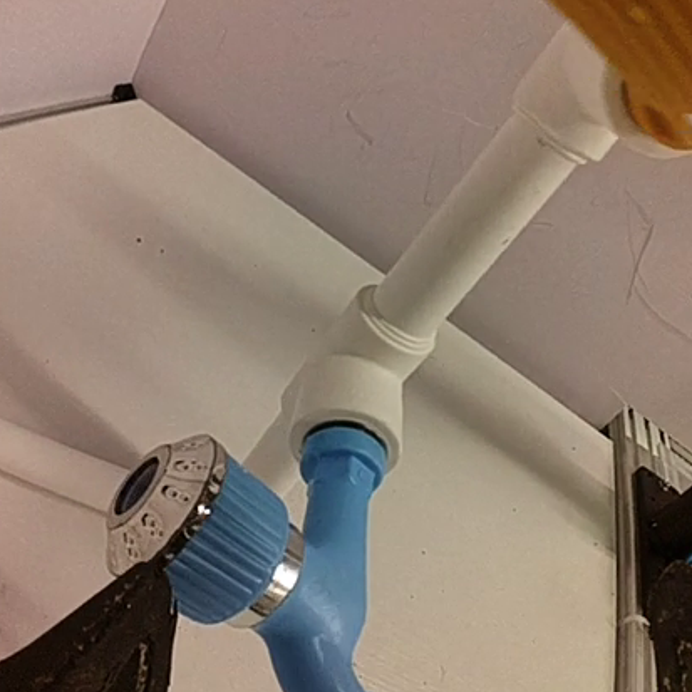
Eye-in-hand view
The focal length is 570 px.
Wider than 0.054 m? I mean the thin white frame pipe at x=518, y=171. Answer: no
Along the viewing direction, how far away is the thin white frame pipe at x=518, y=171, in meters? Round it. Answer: approx. 0.16 m
